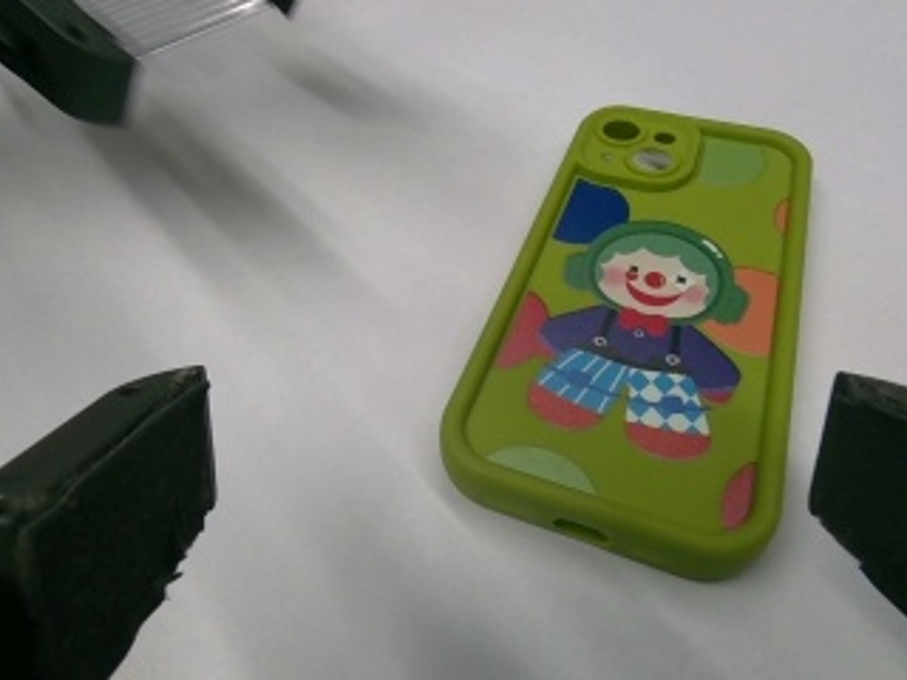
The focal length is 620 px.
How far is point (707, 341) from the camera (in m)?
0.15
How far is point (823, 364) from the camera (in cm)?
16.0
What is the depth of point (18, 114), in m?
0.28
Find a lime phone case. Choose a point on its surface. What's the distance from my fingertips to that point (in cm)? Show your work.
Where the fingertips would meet: at (499, 376), depth ≈ 11.2 cm
Lime phone case: at (616, 417), depth ≈ 14.3 cm
Ahead = object depth − fingertip depth = 14.3 − 11.2 = 3.1 cm
Right of the fingertips ≈ 3.0 cm
Down from the fingertips ≈ 1.2 cm
Straight-line distance = √(ahead² + right² + down²) = √(3.1² + 3.0² + 1.2²) = 4.5 cm
